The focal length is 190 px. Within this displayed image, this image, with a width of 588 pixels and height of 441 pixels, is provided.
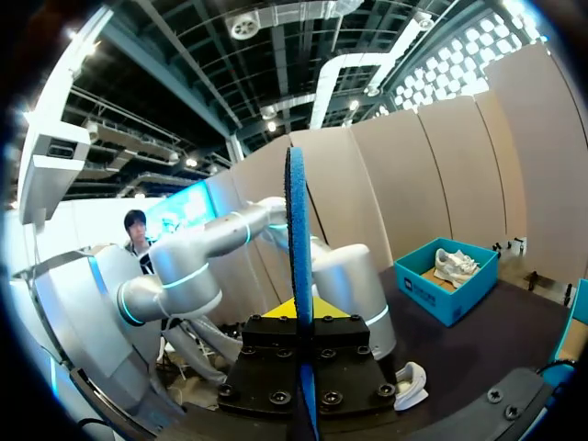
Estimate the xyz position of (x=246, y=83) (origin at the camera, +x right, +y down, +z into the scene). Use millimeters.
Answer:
(-1552, -3679, 3800)

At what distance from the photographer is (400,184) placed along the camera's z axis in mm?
1859

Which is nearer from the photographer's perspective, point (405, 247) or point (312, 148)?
point (312, 148)

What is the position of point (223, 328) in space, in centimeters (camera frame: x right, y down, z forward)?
(-112.8, 138.6, 218.2)

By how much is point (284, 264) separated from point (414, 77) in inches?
223.30

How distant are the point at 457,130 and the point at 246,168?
2268 mm

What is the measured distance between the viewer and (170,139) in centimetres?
418.6

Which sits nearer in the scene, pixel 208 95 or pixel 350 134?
pixel 350 134

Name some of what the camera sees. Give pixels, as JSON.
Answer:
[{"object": "insole", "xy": [296, 231]}]

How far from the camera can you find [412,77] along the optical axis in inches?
140.02

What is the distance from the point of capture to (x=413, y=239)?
1.959 meters

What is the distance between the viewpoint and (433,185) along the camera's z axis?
1739 mm

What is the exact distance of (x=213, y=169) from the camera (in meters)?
6.273

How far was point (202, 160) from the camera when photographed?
225.27 inches

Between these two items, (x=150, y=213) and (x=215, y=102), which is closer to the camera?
(x=150, y=213)

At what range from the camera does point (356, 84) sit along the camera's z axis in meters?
4.609

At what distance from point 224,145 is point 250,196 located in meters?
4.853

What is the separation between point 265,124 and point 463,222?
5.891 m
